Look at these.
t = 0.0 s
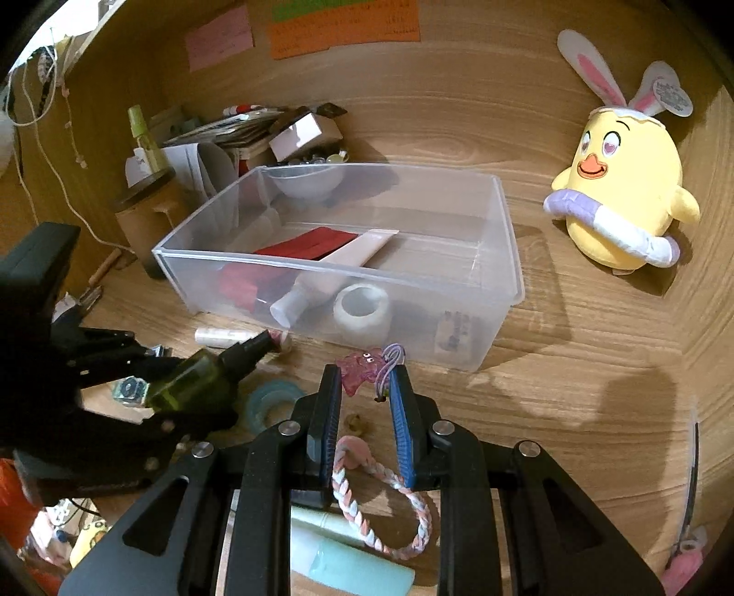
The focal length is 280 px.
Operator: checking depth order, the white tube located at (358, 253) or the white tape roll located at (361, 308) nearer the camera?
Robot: The white tape roll.
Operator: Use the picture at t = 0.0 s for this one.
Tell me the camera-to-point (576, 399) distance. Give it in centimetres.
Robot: About 14.3 cm.
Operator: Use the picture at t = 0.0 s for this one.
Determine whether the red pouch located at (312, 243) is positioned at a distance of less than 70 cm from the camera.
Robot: Yes.
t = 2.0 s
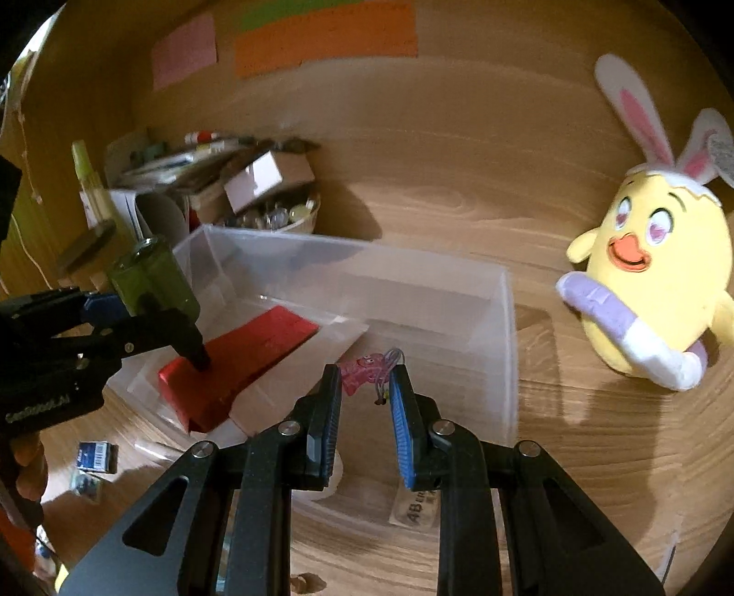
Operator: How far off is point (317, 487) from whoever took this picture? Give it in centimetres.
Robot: About 6.1 cm.
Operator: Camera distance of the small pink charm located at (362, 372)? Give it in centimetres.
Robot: About 12.8 cm.
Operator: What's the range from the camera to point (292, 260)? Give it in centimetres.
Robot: About 21.6 cm.
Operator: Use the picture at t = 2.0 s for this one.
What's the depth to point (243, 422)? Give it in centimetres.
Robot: About 15.7 cm.
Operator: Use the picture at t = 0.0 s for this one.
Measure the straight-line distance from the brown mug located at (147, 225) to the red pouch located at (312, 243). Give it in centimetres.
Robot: About 18.7 cm.
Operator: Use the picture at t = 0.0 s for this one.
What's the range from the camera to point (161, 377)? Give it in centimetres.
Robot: About 14.7 cm.
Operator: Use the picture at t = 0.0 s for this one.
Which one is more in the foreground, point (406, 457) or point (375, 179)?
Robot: Point (406, 457).
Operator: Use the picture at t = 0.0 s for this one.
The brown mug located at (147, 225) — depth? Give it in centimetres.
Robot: About 23.1 cm.
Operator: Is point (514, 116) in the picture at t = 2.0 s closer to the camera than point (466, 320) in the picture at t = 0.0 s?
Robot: No.
